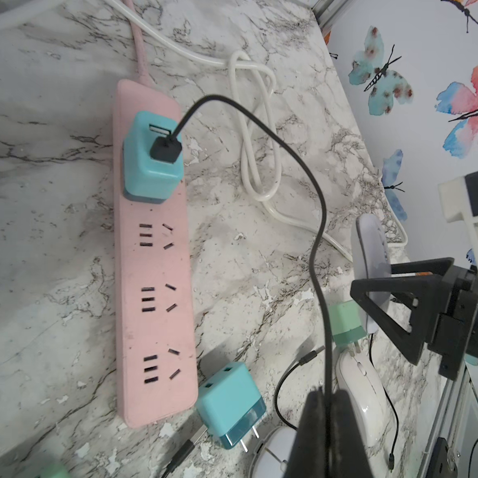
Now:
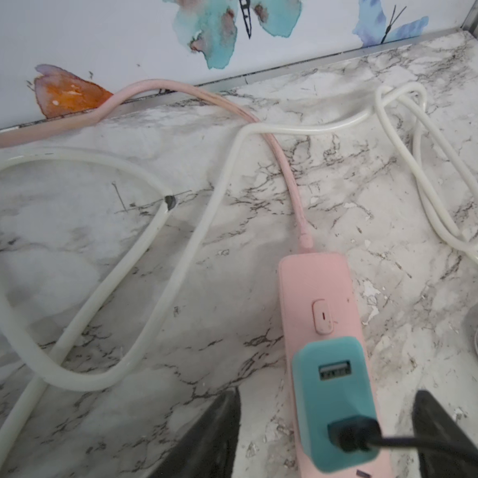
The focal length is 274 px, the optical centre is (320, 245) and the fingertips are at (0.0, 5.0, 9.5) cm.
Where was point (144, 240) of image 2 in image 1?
out of view
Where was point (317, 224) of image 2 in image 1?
[158, 80]
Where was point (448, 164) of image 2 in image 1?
[274, 94]
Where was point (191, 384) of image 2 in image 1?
[6, 145]
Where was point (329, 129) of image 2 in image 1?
[184, 14]
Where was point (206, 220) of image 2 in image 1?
[29, 10]
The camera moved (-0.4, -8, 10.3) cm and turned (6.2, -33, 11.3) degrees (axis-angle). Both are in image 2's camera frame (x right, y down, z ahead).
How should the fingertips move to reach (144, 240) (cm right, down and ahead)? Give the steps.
In image 1: out of view, so can't triangulate
Estimated depth ≈ 17.4 cm
Right of the camera = (x - centre x) · depth / focal length = (144 - 320) · 17.4 / 274 = -11.2 cm
Down from the camera = (y - centre y) · depth / focal length = (240 - 245) · 17.4 / 274 = -0.3 cm
Offset = (right, down, depth) - fingertips = (-11.2, -0.3, 17.4) - (0.0, 5.0, 9.5) = (-11.2, -5.3, 7.9) cm
Is that point where the fingertips would close? no
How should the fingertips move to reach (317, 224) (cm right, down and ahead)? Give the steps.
In image 1: (158, 80)
Lens distortion: small, but non-square pixels can throw off triangulation
Estimated depth ≈ 21.3 cm
Right of the camera = (x - centre x) · depth / focal length = (317 - 320) · 21.3 / 274 = -0.2 cm
Down from the camera = (y - centre y) · depth / focal length = (224 - 245) · 21.3 / 274 = -1.6 cm
Offset = (right, down, depth) - fingertips = (-0.2, -1.6, 21.3) - (0.0, 5.0, 9.5) = (-0.2, -6.6, 11.8) cm
Is that point where the fingertips would close? no
